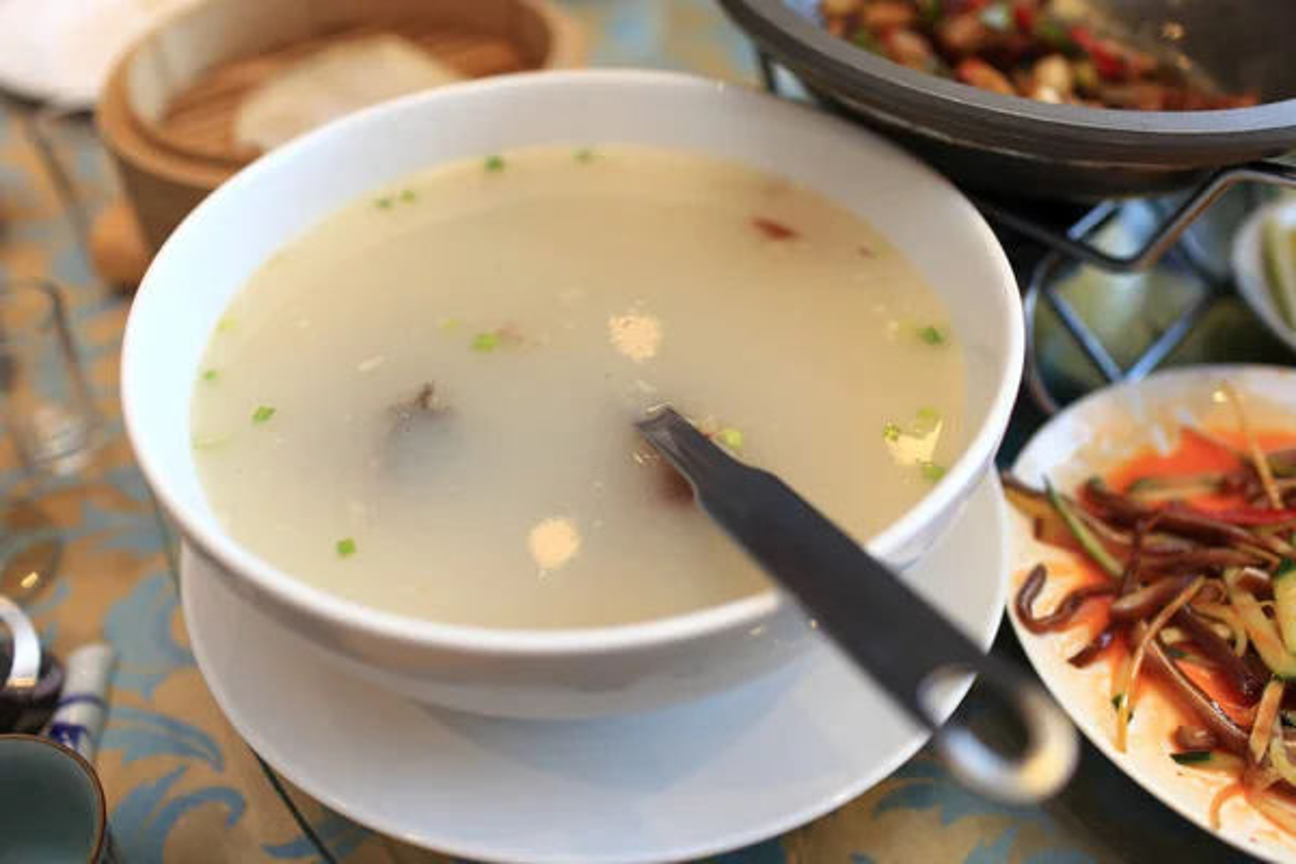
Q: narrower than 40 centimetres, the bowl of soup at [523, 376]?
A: yes
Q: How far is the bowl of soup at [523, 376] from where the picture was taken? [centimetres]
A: The bowl of soup at [523, 376] sits about 39.6 centimetres away.
